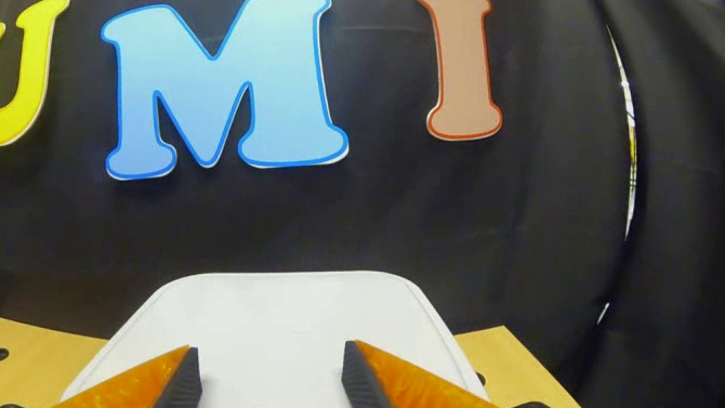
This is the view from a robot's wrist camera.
Operator: Find the distance between the point at (163, 204) and the camera.
Robot: Roughly 434 mm from the viewpoint.
Operator: depth of the point at (119, 344)
Robot: About 146 mm from the camera.
Operator: The point at (543, 299) — depth?
Robot: 580 mm or so.
Operator: what depth is the point at (265, 184) at
Robot: About 463 mm from the camera.
Operator: Please tell me the depth of the point at (452, 66) as seen from the camera.
Robot: That's 493 mm.
Operator: Which is at less depth: the point at (510, 84) or the point at (99, 119)?
Robot: The point at (99, 119), it seems.
Operator: The point at (543, 299) to the point at (265, 184), how far?
Robot: Estimated: 560 mm.
Operator: Determine the distance from the point at (119, 344) to the point at (163, 204).
Robot: Somewhere around 337 mm.
